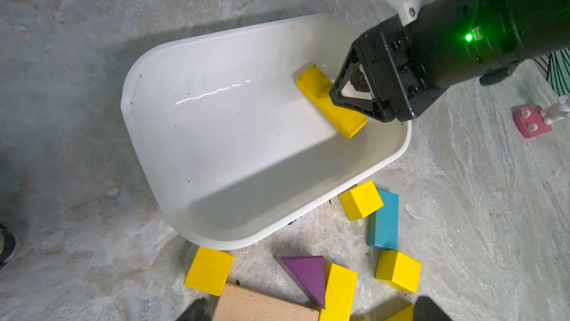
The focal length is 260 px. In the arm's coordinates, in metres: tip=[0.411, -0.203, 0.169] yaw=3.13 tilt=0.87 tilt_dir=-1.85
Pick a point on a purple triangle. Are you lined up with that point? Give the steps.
Purple triangle: at (307, 275)
Where the gripper would land if it went straight down: (260, 279)
Error right in the image ≈ 0.037 m
Error up in the image ≈ 0.004 m
Image right, in the arm's axes = (cos(yaw), sin(yaw)) = (cos(3.13), sin(3.13)) = (-1.000, 0.012)
Image up, in the arm's axes = (-sin(yaw), cos(yaw)) = (-0.012, -1.000)
Move = error right * image right + error up * image up = 0.037 * (-1.000, 0.012) + 0.004 * (-0.012, -1.000) = (-0.037, -0.004) m
Target = tip + move = (0.411, -0.203) + (-0.037, -0.004) = (0.374, -0.207) m
Length of the move = sqrt((-0.037)^2 + (-0.004)^2) = 0.037 m
Lined up (within 0.02 m)? 0.037 >= 0.02, so no
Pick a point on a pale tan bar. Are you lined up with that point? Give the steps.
Pale tan bar: at (264, 317)
Where the gripper would land if it went straight down: (260, 279)
Error right in the image ≈ 0.002 m
Error up in the image ≈ -0.027 m
Image right, in the arm's axes = (cos(yaw), sin(yaw)) = (cos(3.13), sin(3.13)) = (-1.000, 0.012)
Image up, in the arm's axes = (-sin(yaw), cos(yaw)) = (-0.012, -1.000)
Move = error right * image right + error up * image up = 0.002 * (-1.000, 0.012) + (-0.027) * (-0.012, -1.000) = (-0.002, 0.027) m
Target = tip + move = (0.411, -0.203) + (-0.002, 0.027) = (0.409, -0.176) m
Length of the move = sqrt((-0.002)^2 + 0.027^2) = 0.027 m
Lined up (within 0.02 m)? 0.027 >= 0.02, so no
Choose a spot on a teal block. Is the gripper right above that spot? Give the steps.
Teal block: at (384, 219)
Where the gripper would land if it went straight down: (260, 279)
Error right in the image ≈ 0.129 m
Error up in the image ≈ 0.055 m
Image right, in the arm's axes = (cos(yaw), sin(yaw)) = (cos(3.13), sin(3.13)) = (-1.000, 0.012)
Image up, in the arm's axes = (-sin(yaw), cos(yaw)) = (-0.012, -1.000)
Move = error right * image right + error up * image up = 0.129 * (-1.000, 0.012) + 0.055 * (-0.012, -1.000) = (-0.130, -0.053) m
Target = tip + move = (0.411, -0.203) + (-0.130, -0.053) = (0.281, -0.256) m
Length of the move = sqrt((-0.130)^2 + (-0.053)^2) = 0.140 m
Lined up (within 0.02 m)? 0.140 >= 0.02, so no
